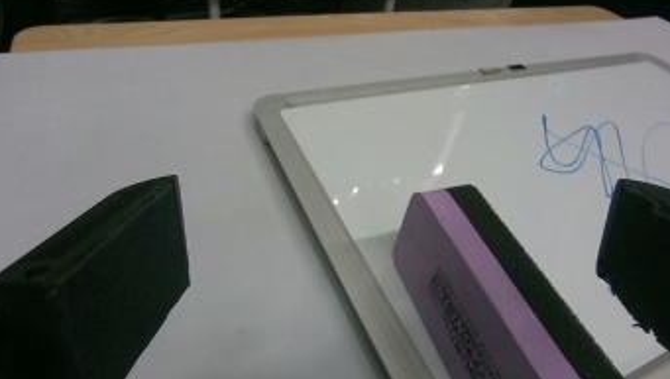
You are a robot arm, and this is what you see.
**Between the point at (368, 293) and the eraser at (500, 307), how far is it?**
around 6.7 centimetres

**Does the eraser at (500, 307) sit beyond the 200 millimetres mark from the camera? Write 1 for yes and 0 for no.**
0

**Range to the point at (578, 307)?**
around 21.0 centimetres

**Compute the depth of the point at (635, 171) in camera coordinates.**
around 29.6 centimetres

